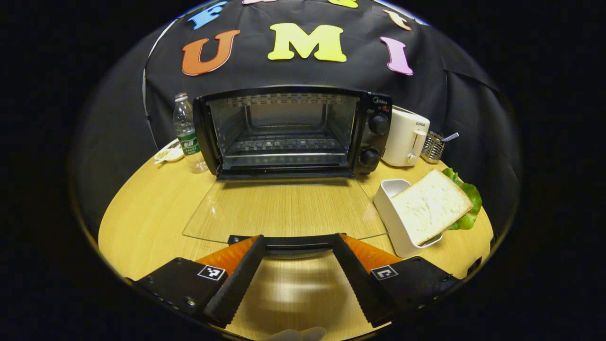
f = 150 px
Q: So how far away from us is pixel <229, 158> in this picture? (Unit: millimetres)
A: 264
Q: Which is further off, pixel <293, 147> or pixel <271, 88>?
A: pixel <293, 147>
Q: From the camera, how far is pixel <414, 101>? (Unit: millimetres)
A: 529
